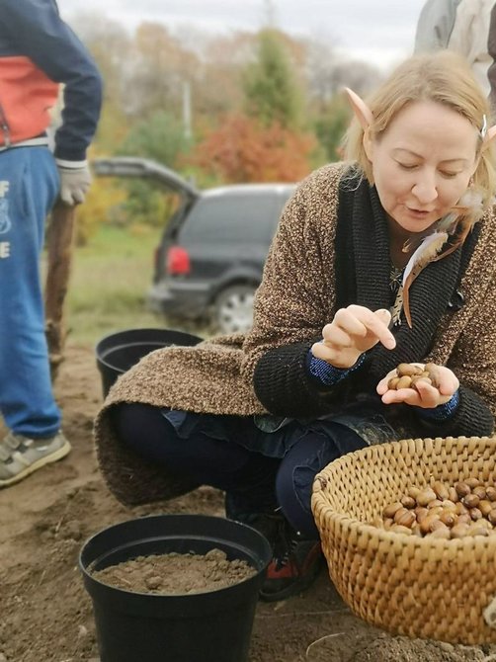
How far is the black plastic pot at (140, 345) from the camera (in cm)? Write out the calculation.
Edge pixels: (103, 396), (202, 339)
Real size ≈ 42.8 cm
Size in pixels = √((202 − 103)² + (396 − 339)²) = 114 px
Focal length ≈ 900 px
Depth = focal length × real size ÷ size in pixels = 900 × 42.8 ÷ 114 = 337.9 cm
